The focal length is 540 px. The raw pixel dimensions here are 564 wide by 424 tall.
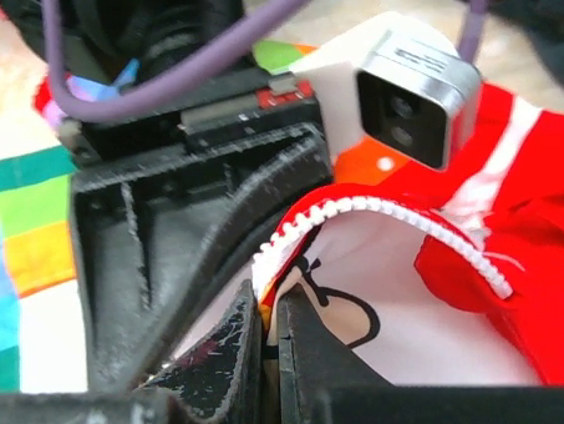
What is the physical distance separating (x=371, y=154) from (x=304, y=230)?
0.220 metres

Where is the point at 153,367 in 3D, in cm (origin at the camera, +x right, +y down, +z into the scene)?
(-4.5, 5.5, 18.9)

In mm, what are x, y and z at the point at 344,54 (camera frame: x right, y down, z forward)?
(23, -59, 202)

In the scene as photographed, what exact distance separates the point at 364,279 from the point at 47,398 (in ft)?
0.466

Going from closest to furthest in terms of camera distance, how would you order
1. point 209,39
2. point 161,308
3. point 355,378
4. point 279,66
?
1. point 355,378
2. point 161,308
3. point 209,39
4. point 279,66

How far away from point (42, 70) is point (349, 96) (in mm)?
322

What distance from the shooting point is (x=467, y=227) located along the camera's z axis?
339 millimetres

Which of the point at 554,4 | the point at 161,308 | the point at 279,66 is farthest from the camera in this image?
the point at 279,66

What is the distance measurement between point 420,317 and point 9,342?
0.274 meters

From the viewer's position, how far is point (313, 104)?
0.193 m

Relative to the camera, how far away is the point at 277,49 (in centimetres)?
40.7

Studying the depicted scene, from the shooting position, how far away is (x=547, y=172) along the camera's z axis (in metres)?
0.328

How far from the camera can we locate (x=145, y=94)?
0.585 feet

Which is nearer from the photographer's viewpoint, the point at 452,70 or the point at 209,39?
the point at 452,70

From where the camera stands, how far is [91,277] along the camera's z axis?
199 mm

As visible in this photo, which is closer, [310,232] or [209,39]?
[310,232]

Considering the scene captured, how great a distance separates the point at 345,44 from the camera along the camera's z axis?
0.204m

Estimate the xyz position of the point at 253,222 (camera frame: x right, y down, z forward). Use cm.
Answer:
(-1.1, 0.4, 20.5)

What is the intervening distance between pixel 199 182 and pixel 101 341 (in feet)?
0.222

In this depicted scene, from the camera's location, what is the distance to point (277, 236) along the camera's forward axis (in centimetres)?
13.0

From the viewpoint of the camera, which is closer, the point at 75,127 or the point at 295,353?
the point at 295,353

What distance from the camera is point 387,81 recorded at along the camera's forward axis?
0.196 m

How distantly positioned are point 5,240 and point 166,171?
0.697 ft
